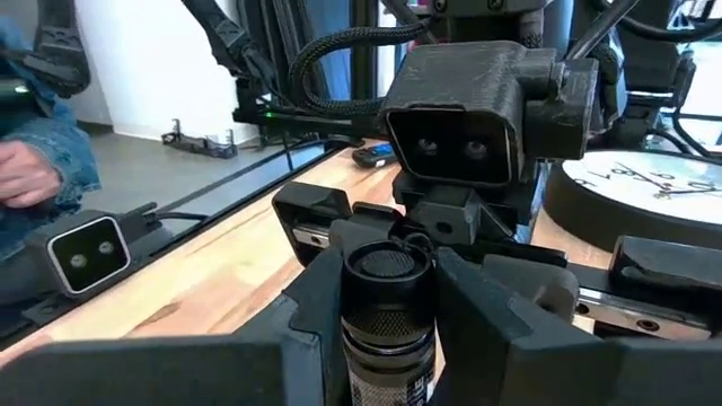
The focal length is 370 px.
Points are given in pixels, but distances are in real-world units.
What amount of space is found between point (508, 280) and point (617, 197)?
242mm

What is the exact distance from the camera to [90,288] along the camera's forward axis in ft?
0.868

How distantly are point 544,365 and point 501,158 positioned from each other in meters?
0.082

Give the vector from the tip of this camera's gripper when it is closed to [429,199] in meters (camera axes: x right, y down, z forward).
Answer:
(0.016, -0.020, 0.030)

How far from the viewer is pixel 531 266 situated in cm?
13.0

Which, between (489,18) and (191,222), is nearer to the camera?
(489,18)

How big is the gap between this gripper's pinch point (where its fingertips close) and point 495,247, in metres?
0.054

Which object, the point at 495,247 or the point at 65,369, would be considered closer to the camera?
the point at 65,369

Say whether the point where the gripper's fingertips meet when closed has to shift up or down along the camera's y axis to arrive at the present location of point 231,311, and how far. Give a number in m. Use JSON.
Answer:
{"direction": "down", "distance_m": 0.056}

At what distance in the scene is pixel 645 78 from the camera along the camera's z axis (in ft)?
1.430

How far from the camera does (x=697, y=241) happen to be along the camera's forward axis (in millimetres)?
269

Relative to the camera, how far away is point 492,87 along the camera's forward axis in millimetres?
113

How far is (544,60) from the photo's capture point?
0.380 ft

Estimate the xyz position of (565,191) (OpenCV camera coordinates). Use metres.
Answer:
(0.196, -0.012, 0.341)

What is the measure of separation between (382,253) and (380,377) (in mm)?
33

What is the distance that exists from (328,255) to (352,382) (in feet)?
0.128

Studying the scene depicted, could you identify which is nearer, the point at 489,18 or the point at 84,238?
the point at 489,18

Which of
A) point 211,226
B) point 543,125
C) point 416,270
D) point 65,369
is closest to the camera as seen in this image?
point 65,369

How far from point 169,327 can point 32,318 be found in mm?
101

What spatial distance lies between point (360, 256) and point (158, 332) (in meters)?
0.198

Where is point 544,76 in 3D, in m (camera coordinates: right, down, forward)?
(0.059, -0.041, 0.114)

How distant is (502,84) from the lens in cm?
11.4

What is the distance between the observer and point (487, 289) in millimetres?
76

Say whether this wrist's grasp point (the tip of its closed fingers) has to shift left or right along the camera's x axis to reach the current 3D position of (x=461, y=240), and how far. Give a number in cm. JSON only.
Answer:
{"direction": "right", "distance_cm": 2.9}

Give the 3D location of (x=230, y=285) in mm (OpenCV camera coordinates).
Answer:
(-98, 62, 275)

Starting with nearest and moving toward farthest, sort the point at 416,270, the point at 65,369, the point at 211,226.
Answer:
the point at 65,369
the point at 416,270
the point at 211,226

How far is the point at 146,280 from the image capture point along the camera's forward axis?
0.285m
